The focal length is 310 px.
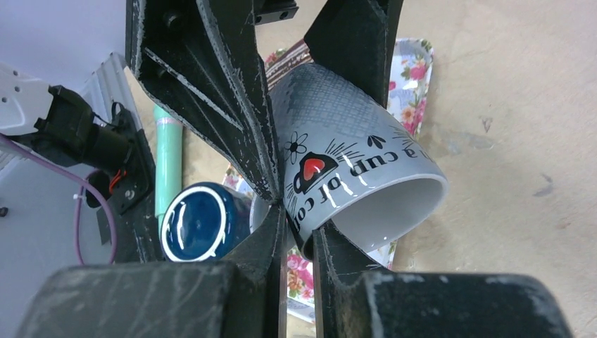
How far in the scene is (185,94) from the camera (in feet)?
0.440

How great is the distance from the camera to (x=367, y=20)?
0.503 feet

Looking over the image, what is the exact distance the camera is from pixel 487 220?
0.248 metres

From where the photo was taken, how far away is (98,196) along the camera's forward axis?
0.433m

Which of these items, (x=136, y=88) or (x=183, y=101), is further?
(x=136, y=88)

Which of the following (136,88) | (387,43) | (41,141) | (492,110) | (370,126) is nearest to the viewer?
(370,126)

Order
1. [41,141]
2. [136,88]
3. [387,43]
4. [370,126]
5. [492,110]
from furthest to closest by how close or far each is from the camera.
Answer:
[136,88]
[41,141]
[492,110]
[387,43]
[370,126]

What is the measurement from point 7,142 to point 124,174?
139mm

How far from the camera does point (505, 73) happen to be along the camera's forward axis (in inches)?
10.99

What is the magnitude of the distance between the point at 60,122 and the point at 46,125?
19 millimetres

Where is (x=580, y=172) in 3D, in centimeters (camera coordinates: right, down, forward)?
(21.1, -0.1, 23.1)

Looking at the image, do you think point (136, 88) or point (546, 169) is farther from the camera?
point (136, 88)

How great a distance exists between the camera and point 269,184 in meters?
0.128

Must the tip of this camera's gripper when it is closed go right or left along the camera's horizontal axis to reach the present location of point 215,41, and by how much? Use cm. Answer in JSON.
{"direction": "left", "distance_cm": 2.5}

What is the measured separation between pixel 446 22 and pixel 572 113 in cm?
15.1

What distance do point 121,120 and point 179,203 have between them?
0.343 metres

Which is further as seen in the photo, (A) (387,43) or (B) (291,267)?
(A) (387,43)

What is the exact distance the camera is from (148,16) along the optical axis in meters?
0.102

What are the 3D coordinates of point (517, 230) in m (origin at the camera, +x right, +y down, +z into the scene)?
(0.167, 0.045, 0.237)

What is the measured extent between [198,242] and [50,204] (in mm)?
484

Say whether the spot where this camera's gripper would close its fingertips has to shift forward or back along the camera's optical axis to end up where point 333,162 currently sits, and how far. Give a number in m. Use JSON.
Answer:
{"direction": "back", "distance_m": 0.035}

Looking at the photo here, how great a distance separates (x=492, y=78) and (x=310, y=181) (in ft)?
0.848

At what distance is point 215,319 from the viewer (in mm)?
30

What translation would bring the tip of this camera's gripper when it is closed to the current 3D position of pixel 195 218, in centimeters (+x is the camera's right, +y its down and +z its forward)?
(-9.5, 1.4, 12.3)

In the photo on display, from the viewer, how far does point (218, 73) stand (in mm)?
116

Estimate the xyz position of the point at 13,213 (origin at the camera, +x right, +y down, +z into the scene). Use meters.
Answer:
(-0.588, 0.082, 0.612)

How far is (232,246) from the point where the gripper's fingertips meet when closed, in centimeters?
12.5
